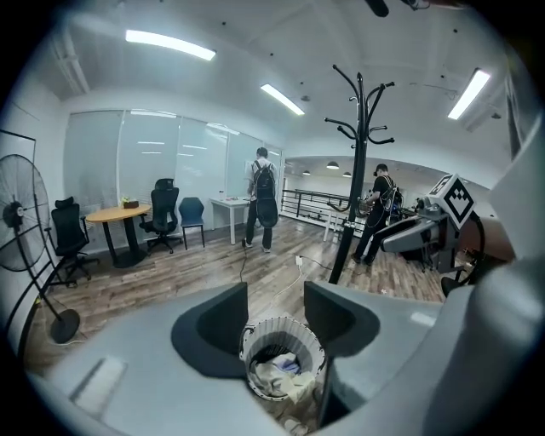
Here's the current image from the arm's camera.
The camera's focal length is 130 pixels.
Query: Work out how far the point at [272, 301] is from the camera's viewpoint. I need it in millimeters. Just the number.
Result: 1165
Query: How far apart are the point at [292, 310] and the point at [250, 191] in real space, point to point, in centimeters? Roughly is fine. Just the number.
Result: 168
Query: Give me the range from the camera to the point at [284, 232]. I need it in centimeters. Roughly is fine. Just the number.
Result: 311
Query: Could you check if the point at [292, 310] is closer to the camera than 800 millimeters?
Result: No
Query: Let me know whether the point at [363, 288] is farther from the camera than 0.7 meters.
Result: Yes
